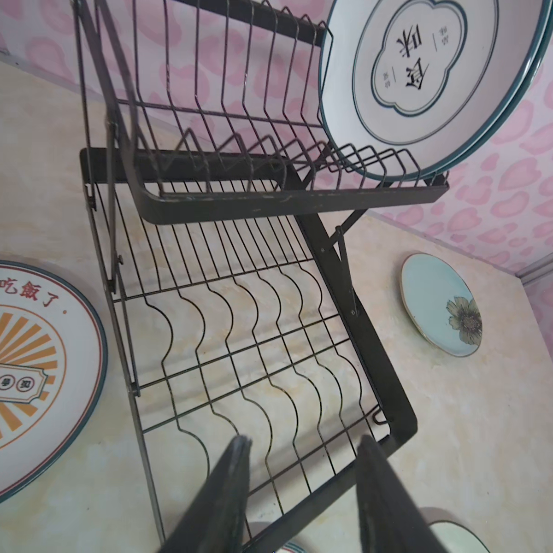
Q1. Going 0.6 meters along the direction the fingers point: short of the dish rack @ (252, 352) still? Reply YES or NO.
A1. NO

Q2. Which way is the dish rack @ (252, 352) from the gripper, left or right?
A2. left

